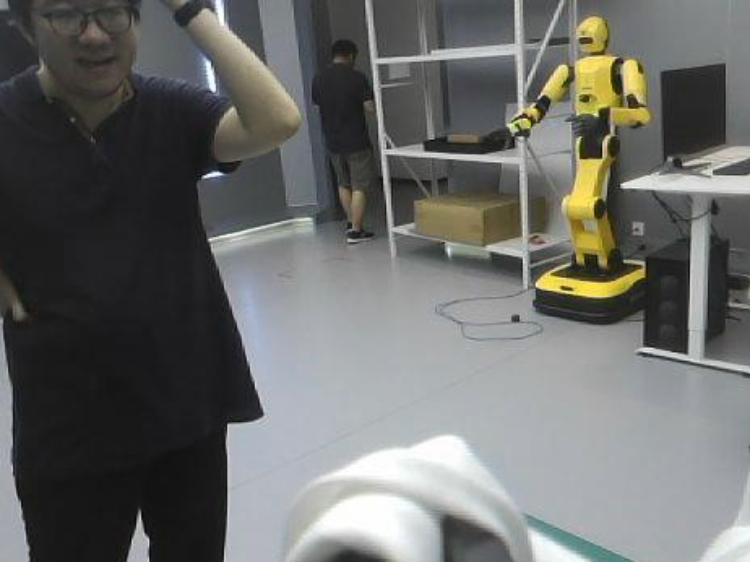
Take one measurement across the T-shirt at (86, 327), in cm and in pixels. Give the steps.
Physical span ~ 52.7 cm
Edges: (61, 106), (102, 469)
Span in pixels = sqrt((102 - 61)**2 + (469 - 106)**2) = 365 px
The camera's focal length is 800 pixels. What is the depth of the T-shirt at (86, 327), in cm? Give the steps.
Distance from the camera = focal length * physical span / span in pixels = 800 * 52.7 / 365 = 115.5 cm
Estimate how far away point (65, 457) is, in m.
1.205
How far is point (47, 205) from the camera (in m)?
1.060
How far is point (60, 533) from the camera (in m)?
1.289
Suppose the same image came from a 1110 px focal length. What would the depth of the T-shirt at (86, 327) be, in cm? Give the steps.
Distance from the camera = focal length * physical span / span in pixels = 1110 * 52.7 / 365 = 160.3 cm
